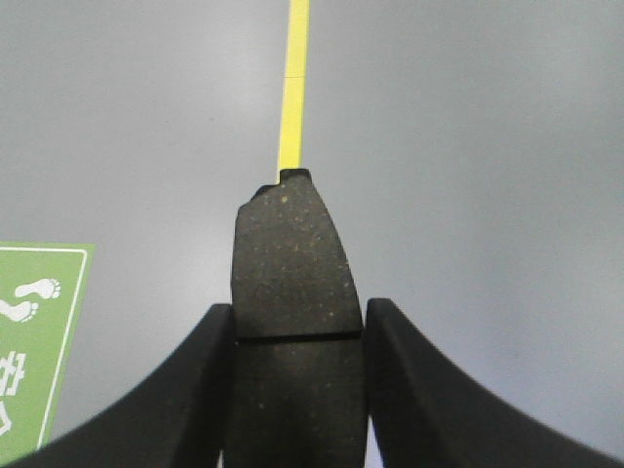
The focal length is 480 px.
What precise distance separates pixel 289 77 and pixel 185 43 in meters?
0.332

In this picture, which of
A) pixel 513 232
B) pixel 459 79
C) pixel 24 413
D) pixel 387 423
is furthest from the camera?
pixel 459 79

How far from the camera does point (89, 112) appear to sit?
1322 millimetres

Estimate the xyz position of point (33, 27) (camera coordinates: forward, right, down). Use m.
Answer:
(1.269, -0.699, -0.484)

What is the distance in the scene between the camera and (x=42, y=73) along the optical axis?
1374 millimetres

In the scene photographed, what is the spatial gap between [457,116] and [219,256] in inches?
27.68

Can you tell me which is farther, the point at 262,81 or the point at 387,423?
the point at 262,81

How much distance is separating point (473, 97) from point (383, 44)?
0.301 metres

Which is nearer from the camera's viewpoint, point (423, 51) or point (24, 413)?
point (24, 413)

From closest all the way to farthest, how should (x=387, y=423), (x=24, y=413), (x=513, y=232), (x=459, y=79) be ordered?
1. (x=387, y=423)
2. (x=24, y=413)
3. (x=513, y=232)
4. (x=459, y=79)

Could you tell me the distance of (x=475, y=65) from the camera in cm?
130.1

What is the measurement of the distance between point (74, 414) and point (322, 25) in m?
1.197

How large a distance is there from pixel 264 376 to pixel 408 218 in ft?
3.557

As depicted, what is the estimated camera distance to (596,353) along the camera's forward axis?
3.268 feet

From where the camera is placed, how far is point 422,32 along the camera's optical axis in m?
1.369

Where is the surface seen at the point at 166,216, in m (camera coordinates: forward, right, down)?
(1.175, -0.327, 0.011)

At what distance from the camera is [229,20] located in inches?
57.79

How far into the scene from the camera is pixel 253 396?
3.73 inches

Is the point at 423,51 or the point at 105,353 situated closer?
the point at 105,353

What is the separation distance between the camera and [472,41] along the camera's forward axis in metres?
1.334

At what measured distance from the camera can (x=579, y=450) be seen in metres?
0.061

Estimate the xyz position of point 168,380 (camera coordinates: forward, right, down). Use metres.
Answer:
(0.079, -0.022, 0.027)

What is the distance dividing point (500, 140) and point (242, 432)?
1.235 meters
